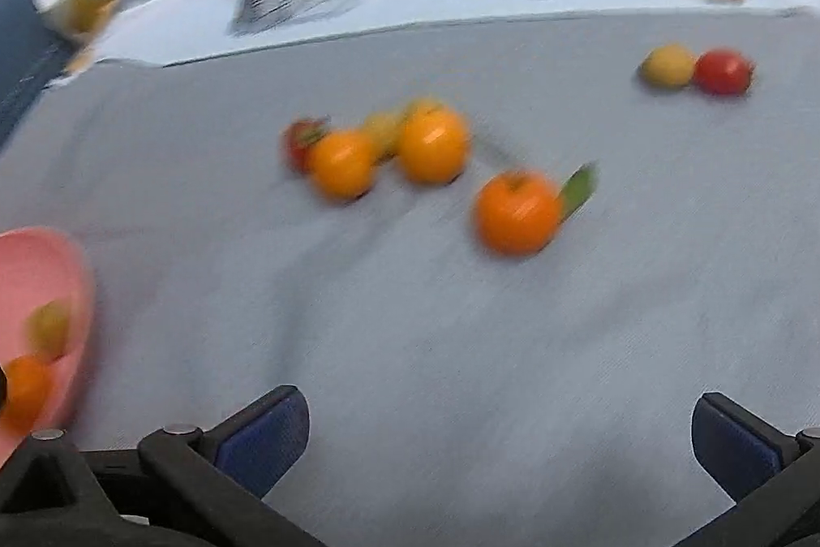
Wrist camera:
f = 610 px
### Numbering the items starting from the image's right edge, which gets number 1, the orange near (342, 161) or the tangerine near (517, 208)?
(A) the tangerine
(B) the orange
(A)

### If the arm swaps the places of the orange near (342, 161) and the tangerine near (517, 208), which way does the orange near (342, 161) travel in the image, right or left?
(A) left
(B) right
(B)

